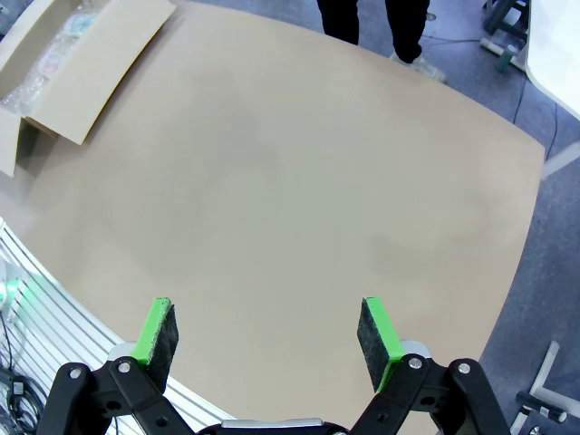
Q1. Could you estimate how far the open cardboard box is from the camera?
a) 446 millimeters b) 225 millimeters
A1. a) 446 millimeters

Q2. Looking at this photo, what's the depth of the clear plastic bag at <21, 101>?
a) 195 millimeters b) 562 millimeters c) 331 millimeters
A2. b) 562 millimeters

